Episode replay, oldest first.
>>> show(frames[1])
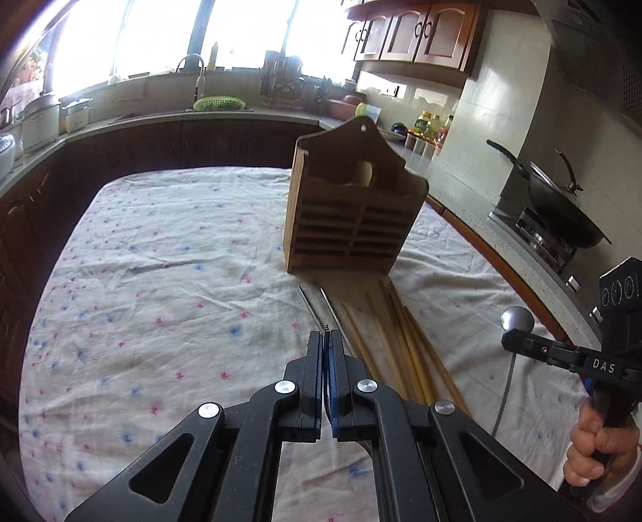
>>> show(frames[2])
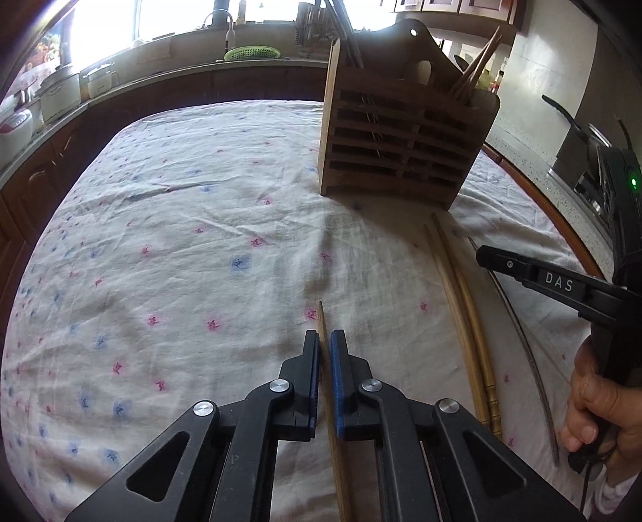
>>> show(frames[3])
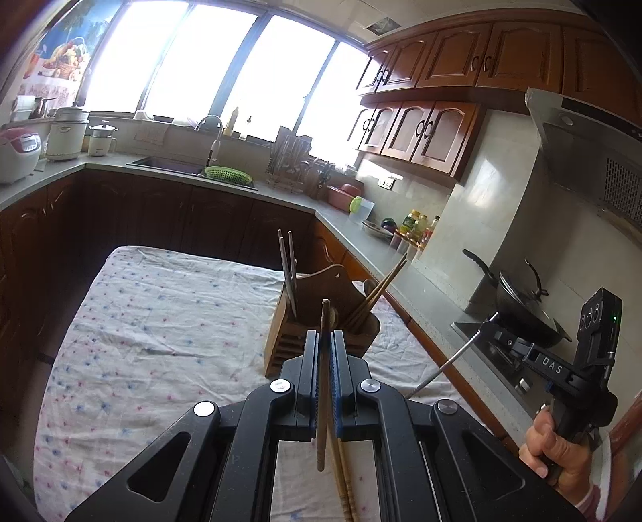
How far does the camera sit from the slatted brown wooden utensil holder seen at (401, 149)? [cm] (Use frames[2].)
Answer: about 18.7 centimeters
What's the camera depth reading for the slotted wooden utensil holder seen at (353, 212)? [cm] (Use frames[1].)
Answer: about 26.3 centimeters
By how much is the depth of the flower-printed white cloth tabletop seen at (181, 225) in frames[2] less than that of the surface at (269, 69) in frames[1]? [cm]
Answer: 95.8 centimeters
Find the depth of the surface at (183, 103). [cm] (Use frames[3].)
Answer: about 128.3 centimeters
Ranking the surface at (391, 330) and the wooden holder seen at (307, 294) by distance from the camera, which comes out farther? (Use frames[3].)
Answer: the surface at (391, 330)
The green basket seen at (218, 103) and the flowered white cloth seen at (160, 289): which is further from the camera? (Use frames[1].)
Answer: the green basket
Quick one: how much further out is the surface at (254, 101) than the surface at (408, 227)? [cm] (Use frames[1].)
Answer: about 101.0 centimeters
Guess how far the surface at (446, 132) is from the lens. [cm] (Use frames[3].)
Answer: about 97.8 centimeters
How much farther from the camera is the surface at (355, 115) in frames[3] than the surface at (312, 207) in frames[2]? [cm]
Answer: 156.3 centimeters
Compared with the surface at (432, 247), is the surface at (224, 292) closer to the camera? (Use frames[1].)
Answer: yes
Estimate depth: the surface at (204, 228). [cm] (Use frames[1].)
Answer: about 32.2 centimeters
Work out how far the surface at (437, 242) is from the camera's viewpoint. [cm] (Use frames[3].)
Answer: about 105.6 centimeters
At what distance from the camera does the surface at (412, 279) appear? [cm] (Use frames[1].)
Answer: about 34.8 centimeters
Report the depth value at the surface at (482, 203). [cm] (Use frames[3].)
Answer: about 85.3 centimeters
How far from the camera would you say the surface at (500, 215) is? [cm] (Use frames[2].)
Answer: about 26.3 centimeters
